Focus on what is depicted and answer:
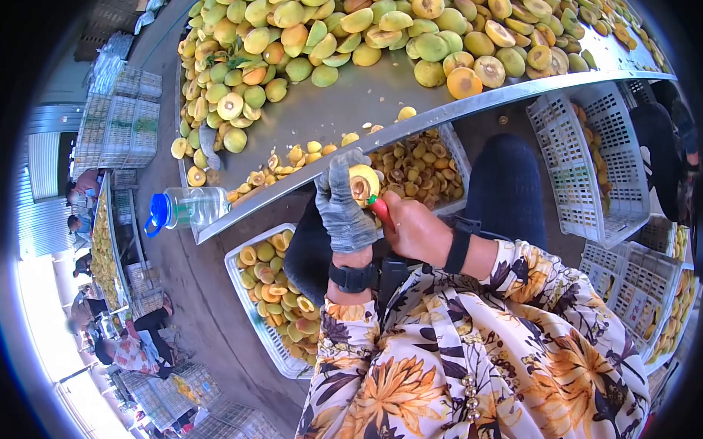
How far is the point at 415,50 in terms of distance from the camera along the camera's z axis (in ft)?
1.049

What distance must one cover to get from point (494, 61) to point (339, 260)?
432 millimetres

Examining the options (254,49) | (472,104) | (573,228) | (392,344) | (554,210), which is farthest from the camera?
(554,210)

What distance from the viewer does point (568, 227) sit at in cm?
55.8

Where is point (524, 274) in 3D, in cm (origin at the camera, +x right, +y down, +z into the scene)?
(20.5, 6.4, 21.0)

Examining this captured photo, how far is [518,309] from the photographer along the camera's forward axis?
0.213 metres

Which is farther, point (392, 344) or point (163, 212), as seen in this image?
point (163, 212)

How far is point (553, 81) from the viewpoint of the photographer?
24.2 cm

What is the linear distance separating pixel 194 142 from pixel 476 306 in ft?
2.319

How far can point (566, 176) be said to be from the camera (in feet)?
1.631

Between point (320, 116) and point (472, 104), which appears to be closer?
point (472, 104)

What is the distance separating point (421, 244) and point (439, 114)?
0.209 m

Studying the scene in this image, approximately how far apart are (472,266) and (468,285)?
8.7 cm

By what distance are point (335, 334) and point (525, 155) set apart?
433 millimetres

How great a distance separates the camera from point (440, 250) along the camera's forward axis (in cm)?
25.0

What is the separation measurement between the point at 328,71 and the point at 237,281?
707mm

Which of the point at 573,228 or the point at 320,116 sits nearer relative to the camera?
the point at 320,116

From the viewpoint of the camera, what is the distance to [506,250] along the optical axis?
0.760 feet

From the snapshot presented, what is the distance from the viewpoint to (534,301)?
0.201 metres

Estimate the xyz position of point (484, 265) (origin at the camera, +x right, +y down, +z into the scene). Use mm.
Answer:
(156, 54, 233)

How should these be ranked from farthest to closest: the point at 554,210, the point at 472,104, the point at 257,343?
the point at 257,343 → the point at 554,210 → the point at 472,104

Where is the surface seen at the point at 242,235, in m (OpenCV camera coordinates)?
(-0.530, 0.076, 1.026)

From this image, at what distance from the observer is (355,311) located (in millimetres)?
295
